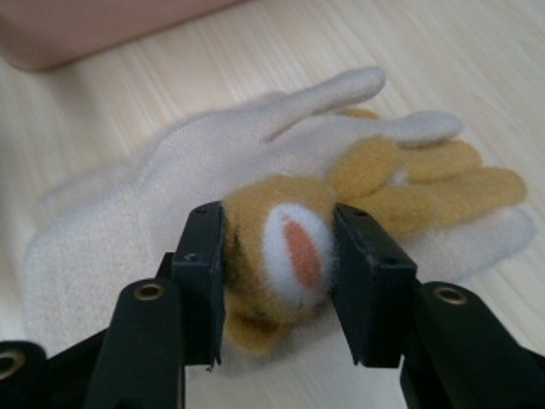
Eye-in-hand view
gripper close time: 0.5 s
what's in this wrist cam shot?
A black two-jaw gripper is closed around a fuzzy tan piece with a white and orange patch, on top of pale and tan knit gloves on a light wood-look surface.
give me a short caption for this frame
Gripper pinching fuzzy tan glove
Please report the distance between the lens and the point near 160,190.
Around 11.6 cm.
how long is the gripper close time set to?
The gripper close time is 0.5 s.
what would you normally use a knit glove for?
It's worn on the hand to keep it warm or protected.
